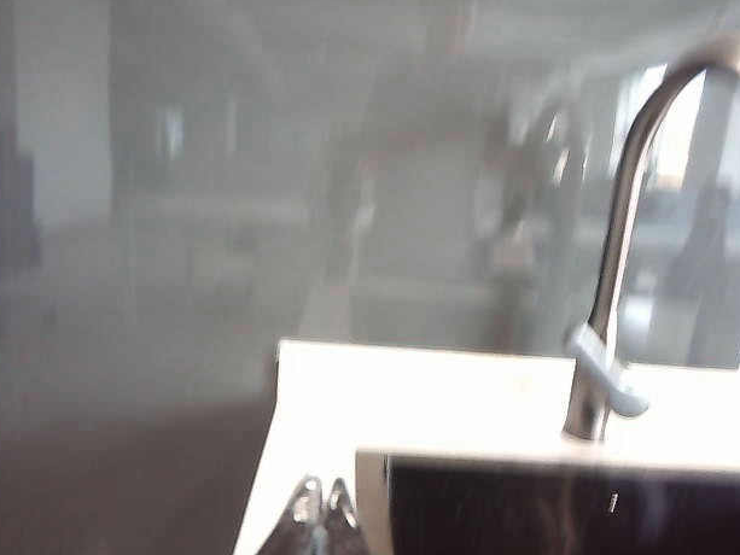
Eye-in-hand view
> depth from camera for the surface at (264, 135)
(in inches)
23
> The surface at (587, 482) — depth in inches?
20
> Let me check the distance from the surface at (587, 215) to the surface at (540, 202). (in inches)
2
> Depth to the surface at (93, 392), please. (in inches)
25
> Looking at this photo, what's the depth of the surface at (540, 202) in inches?
24
> What's the depth to the surface at (339, 526) in inches?
3
> What depth would a depth sensor at the camera report for the surface at (587, 215) in inches?
24
> What's the camera's distance to the surface at (419, 525) in inches?
20
